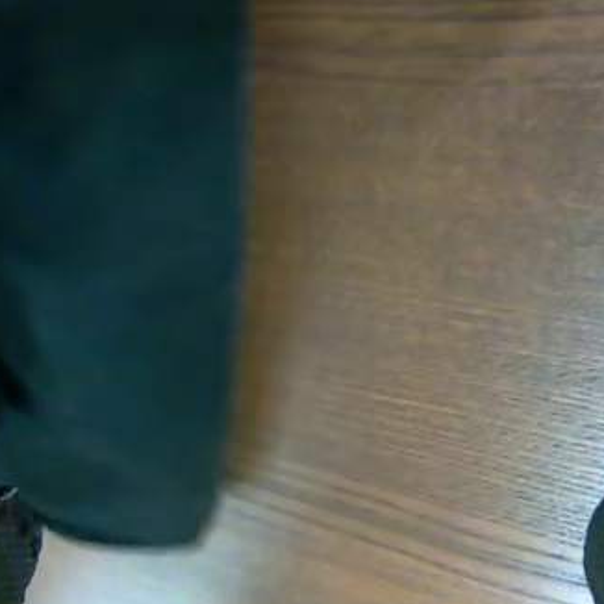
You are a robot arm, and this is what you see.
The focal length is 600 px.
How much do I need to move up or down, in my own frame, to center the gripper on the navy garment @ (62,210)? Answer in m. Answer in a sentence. In the gripper frame, the vertical correction needed to align with the navy garment is 0.020 m up.
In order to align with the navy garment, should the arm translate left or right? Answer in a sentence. Horizontally, the navy garment is offset from the gripper to the left.
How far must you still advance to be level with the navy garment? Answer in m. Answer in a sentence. Along the gripper's pointing direction, the navy garment lies ahead of the fingertips by 0.107 m.
